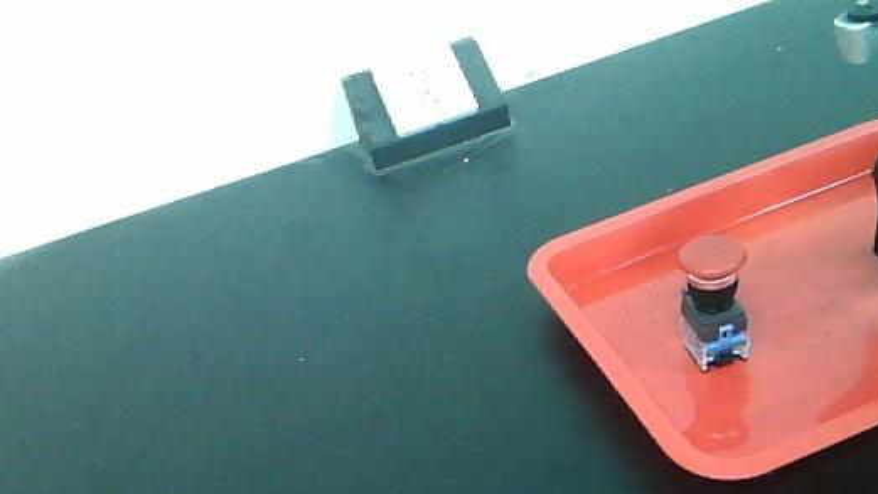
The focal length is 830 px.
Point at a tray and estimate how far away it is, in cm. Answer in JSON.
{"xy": [860, 341], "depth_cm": 50.4}
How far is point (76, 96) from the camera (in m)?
0.785
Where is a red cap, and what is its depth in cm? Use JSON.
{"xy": [710, 260], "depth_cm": 47.1}
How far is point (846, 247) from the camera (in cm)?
57.8
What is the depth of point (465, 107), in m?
0.828
